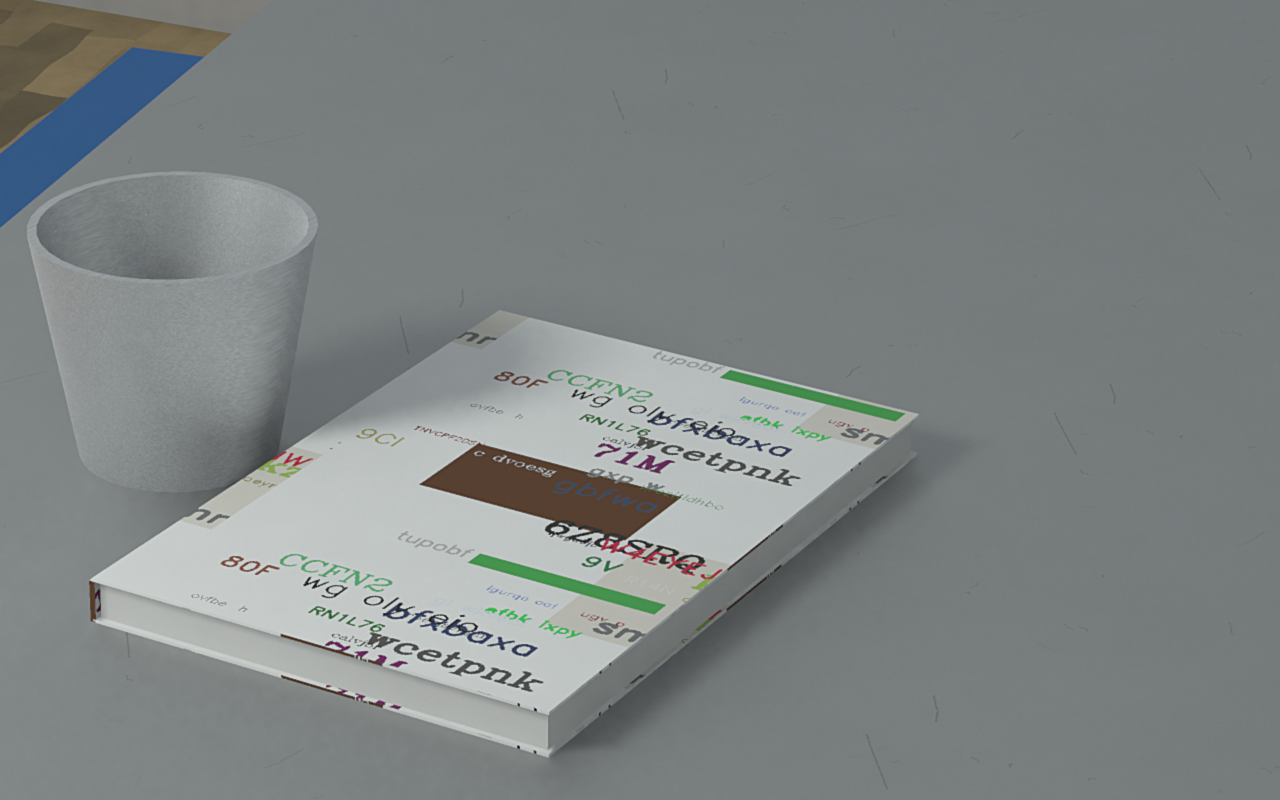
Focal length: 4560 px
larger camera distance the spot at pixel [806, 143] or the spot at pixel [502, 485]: the spot at pixel [806, 143]
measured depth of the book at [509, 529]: 4.6 feet
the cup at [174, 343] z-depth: 4.6 feet
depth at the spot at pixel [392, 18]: 6.1 feet
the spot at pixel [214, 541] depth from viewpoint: 4.5 feet
